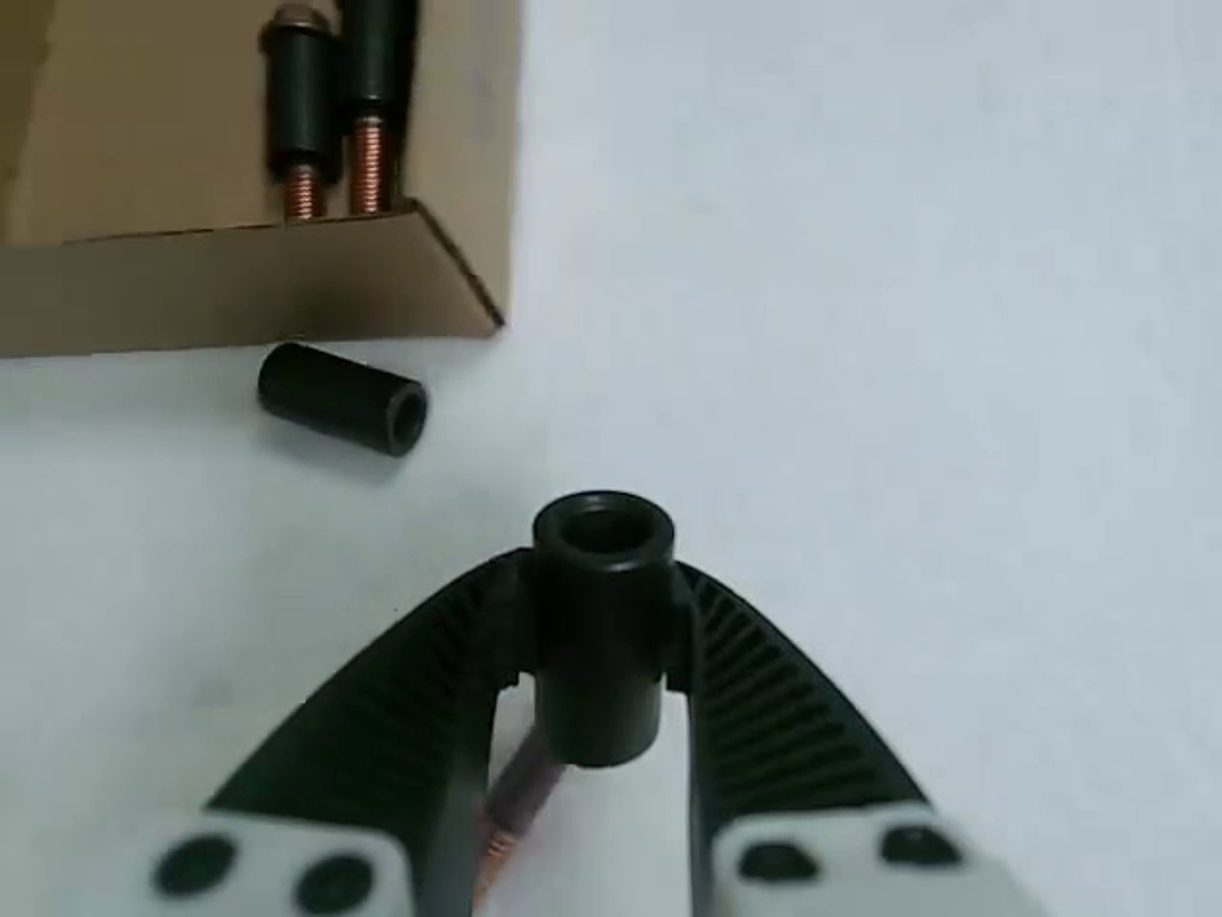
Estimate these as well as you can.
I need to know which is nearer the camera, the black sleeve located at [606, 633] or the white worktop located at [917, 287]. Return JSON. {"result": "black sleeve"}
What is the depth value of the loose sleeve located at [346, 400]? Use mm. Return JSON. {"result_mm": 190}
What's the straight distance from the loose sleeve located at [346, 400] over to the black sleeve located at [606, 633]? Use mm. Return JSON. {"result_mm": 97}
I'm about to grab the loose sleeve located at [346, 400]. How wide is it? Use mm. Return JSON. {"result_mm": 17}
